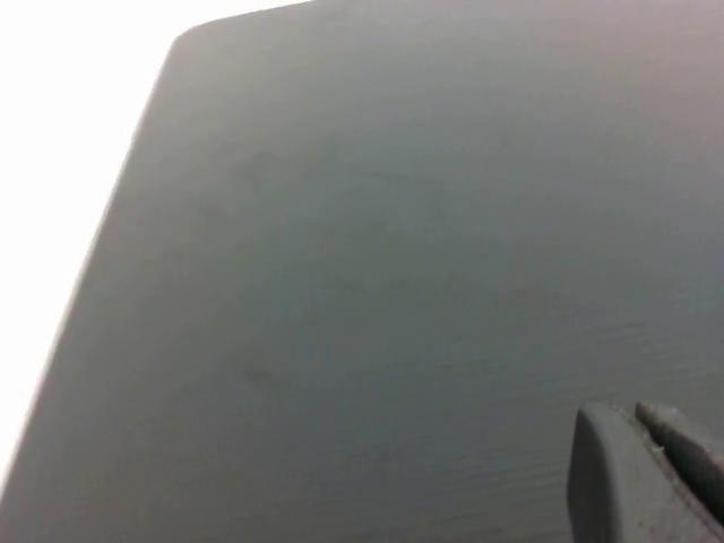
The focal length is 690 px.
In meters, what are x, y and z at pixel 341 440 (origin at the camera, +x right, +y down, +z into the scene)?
(-0.008, 0.052, 0.223)

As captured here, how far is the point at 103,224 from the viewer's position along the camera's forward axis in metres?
0.37

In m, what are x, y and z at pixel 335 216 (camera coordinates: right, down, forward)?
(-0.014, -0.029, 0.323)

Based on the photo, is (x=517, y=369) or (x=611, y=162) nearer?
(x=517, y=369)

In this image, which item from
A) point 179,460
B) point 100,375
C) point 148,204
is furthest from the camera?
point 148,204

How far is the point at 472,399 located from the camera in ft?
0.73

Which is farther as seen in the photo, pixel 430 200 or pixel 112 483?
pixel 430 200

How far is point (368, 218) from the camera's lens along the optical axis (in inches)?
12.42

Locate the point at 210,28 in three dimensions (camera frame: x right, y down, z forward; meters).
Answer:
(-0.131, -0.214, 0.593)

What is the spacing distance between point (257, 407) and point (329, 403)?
1.05 inches

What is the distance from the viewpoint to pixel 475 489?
199mm

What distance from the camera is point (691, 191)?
28.2cm

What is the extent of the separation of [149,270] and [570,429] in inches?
8.10

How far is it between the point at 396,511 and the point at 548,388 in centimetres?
6.2

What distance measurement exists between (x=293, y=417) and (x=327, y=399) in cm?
1.3

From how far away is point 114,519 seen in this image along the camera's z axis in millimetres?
221

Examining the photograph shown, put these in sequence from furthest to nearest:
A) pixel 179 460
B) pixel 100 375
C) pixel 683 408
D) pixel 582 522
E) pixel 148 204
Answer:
pixel 148 204 > pixel 100 375 > pixel 179 460 > pixel 683 408 > pixel 582 522

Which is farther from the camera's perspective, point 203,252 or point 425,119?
point 425,119

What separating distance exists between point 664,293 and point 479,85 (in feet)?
0.66

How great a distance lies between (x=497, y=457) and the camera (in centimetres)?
20.5

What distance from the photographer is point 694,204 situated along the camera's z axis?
0.28m

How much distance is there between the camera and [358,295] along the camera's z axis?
275mm

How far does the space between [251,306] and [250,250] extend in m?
0.04
